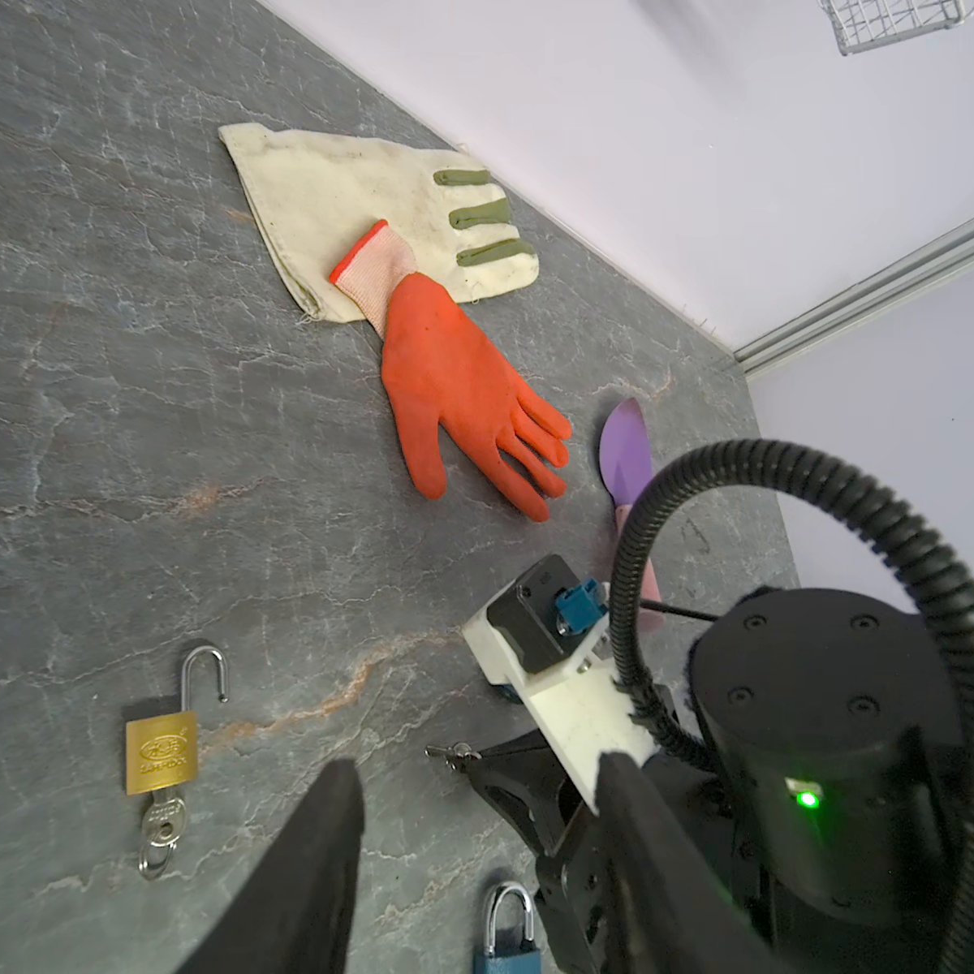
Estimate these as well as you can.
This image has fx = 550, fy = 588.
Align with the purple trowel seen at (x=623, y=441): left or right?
right
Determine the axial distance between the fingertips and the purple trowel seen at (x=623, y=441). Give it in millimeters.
397
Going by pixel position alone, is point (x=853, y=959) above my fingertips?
no
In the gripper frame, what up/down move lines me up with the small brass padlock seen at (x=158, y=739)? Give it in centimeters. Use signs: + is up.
-9.1
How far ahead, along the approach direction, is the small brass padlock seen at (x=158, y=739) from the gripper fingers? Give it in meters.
0.087
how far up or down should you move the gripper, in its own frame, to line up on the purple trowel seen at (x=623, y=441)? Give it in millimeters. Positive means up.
-106
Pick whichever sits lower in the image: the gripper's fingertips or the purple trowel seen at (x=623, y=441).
the gripper's fingertips
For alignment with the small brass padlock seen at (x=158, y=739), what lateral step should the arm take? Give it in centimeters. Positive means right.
-11.8
